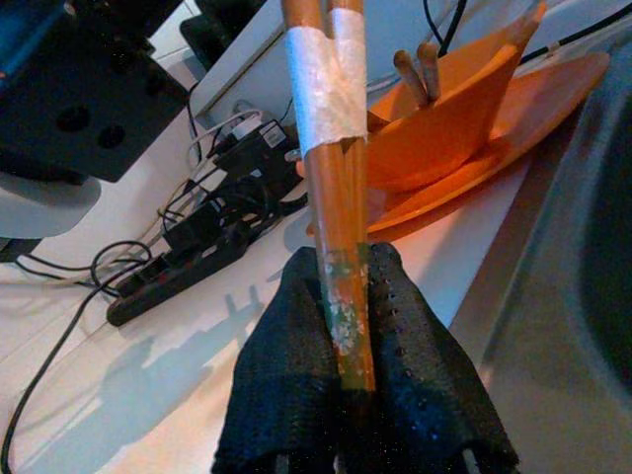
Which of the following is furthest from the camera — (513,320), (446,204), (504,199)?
(446,204)

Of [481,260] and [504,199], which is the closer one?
[481,260]

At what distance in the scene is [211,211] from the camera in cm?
51.2

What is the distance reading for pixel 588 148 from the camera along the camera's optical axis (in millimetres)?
217

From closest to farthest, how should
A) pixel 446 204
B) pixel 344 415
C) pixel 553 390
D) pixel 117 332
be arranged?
1. pixel 344 415
2. pixel 553 390
3. pixel 446 204
4. pixel 117 332

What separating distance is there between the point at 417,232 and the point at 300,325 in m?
0.195

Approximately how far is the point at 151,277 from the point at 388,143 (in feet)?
1.362

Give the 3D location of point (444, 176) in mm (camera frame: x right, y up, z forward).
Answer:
(91, 39, 279)

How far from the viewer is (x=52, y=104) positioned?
7.9 cm

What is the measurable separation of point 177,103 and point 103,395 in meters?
0.362

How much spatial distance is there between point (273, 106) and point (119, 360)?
456mm

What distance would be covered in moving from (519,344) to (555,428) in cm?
3.2

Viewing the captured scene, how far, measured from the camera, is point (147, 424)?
262 mm

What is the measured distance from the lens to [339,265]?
0.218 ft

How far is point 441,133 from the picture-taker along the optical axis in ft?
0.797

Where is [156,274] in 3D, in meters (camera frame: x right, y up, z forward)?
(-0.213, -0.056, 0.538)

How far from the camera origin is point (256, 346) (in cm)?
6.5

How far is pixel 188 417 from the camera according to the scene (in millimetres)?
235

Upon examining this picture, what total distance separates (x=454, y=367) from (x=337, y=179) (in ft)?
0.116

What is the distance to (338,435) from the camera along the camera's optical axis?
6.1 cm

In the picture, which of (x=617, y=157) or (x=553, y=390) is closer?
(x=553, y=390)

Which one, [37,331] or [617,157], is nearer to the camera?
[617,157]

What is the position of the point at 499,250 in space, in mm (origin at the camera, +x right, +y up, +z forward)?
(86, -8, 185)
